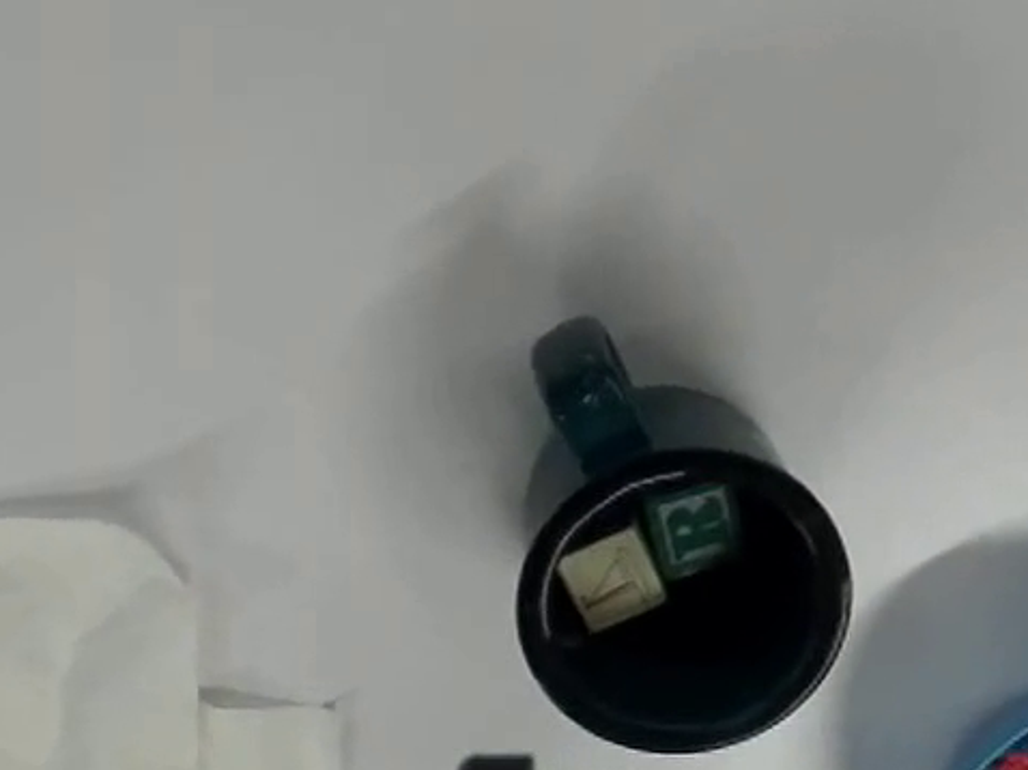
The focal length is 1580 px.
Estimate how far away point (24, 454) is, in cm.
54.0
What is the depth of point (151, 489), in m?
0.549
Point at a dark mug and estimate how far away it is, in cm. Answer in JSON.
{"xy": [682, 648], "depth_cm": 52.4}
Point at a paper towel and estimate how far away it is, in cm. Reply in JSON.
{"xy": [29, 682], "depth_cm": 57.2}
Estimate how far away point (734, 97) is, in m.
0.519
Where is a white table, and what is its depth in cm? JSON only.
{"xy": [145, 252], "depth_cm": 51.8}
